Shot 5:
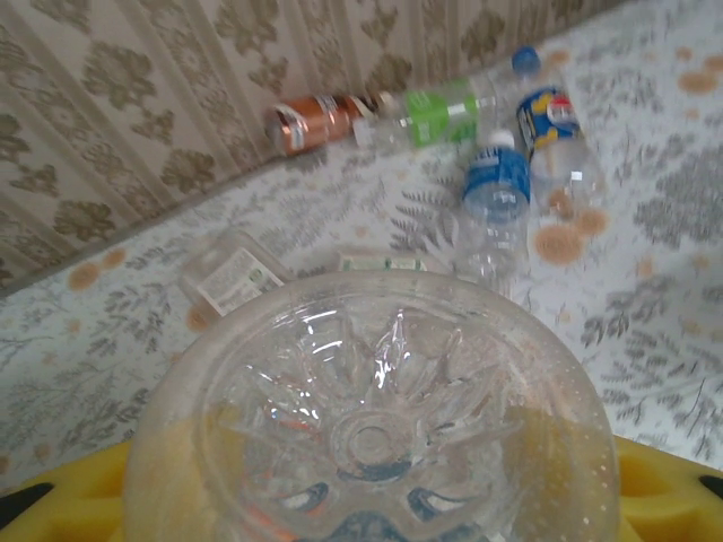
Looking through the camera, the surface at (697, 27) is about 54.8 centimeters away.
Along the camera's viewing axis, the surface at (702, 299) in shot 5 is 37.7 centimeters out.
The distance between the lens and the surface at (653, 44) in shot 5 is 54.8 centimeters.
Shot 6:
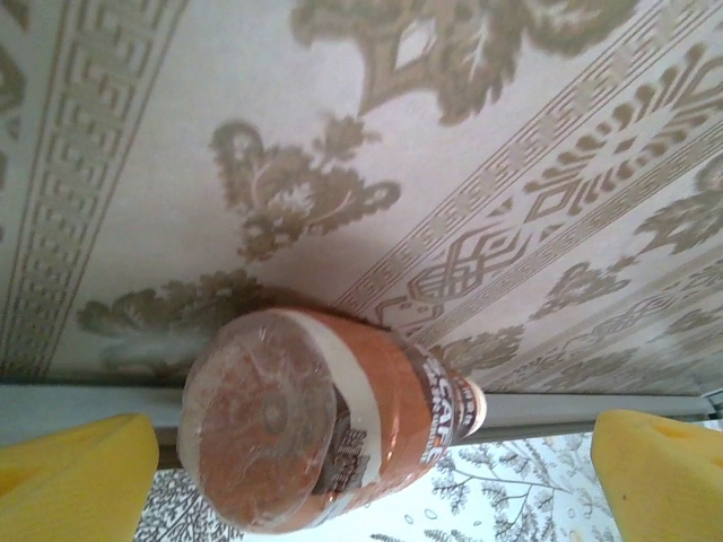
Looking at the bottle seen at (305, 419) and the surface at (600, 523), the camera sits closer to the bottle seen at (305, 419).
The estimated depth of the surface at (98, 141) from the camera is 8.2 centimeters.
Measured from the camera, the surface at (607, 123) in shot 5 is 49.6 centimeters away.
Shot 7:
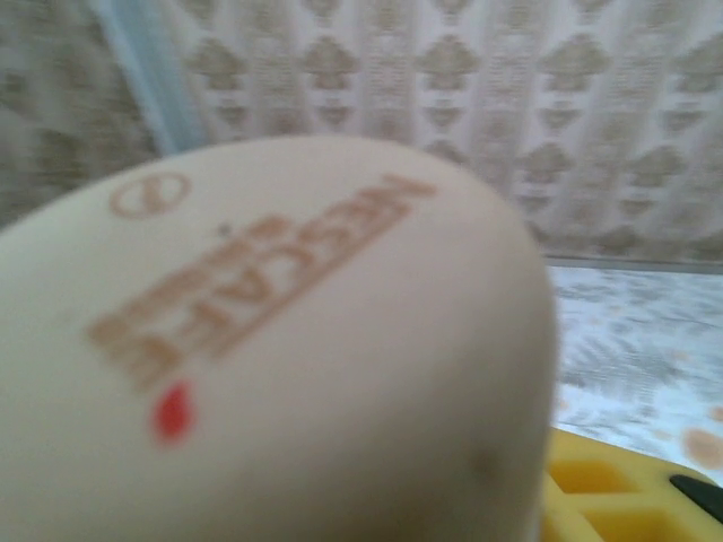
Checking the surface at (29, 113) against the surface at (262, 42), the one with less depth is the surface at (29, 113).
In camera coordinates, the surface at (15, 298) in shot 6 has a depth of 11.3 centimeters.
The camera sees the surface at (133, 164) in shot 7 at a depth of 54.1 centimeters.
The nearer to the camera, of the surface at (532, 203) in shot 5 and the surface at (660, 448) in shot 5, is the surface at (660, 448) in shot 5.
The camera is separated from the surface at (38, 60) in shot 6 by 6.8 centimeters.
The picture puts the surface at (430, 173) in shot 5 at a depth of 50.6 centimeters.
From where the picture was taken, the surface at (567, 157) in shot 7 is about 58.2 centimeters away.
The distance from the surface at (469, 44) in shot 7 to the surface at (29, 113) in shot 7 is 44.8 centimeters.
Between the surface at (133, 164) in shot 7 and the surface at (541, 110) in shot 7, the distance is 50.8 centimeters.
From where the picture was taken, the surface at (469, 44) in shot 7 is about 49.3 centimeters away.
